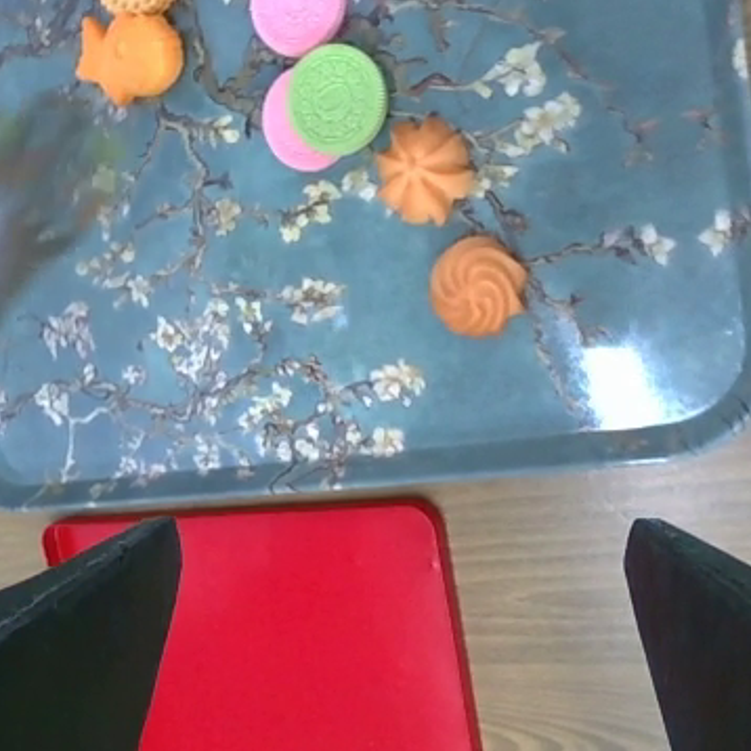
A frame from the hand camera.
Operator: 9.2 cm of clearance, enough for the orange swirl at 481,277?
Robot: Yes
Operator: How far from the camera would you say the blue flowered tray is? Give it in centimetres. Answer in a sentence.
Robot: The distance from the camera to the blue flowered tray comes out to 39.8 cm.
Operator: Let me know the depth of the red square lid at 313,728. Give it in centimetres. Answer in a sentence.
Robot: From the lens, the red square lid at 313,728 is about 43.6 cm away.
